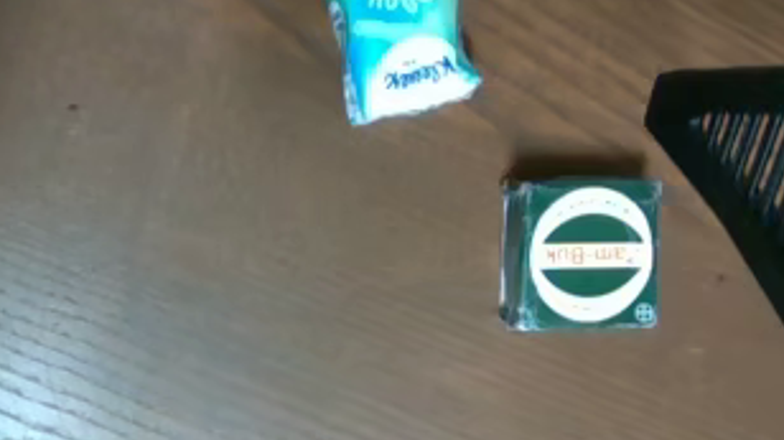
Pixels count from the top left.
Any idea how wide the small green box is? 6.6 cm.
